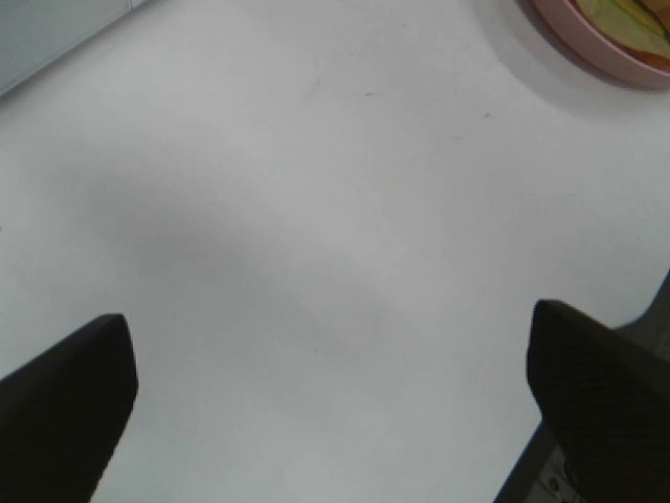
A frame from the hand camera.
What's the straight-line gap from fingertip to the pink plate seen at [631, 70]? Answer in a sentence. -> The pink plate seen at [631, 70] sits 12.7 in from the gripper's fingertips.
